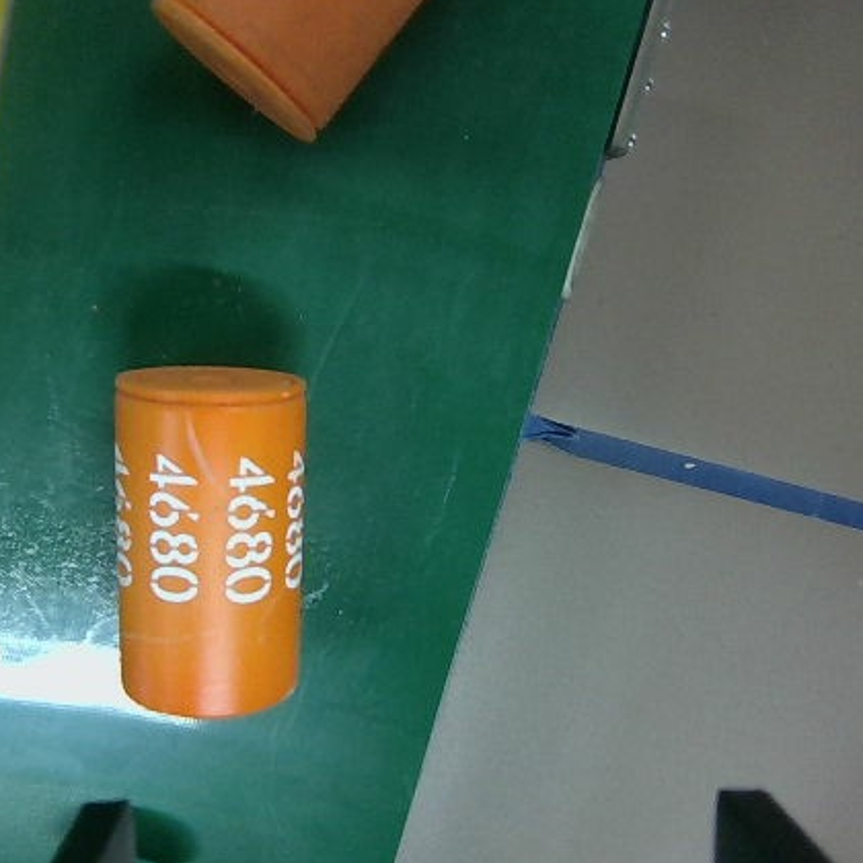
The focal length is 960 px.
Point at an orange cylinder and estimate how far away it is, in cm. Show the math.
Location: (208, 436)
Opposite edges: (118, 541), (303, 541)
Apparent size = 303 − 118 = 185 px
Actual size ≈ 4.1 cm
Distance from the camera = focal length × actual size / apparent size = 960 × 4.1 / 185 = 21.3 cm
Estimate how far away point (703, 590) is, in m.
0.355
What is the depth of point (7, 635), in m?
0.256
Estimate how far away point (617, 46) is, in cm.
23.9
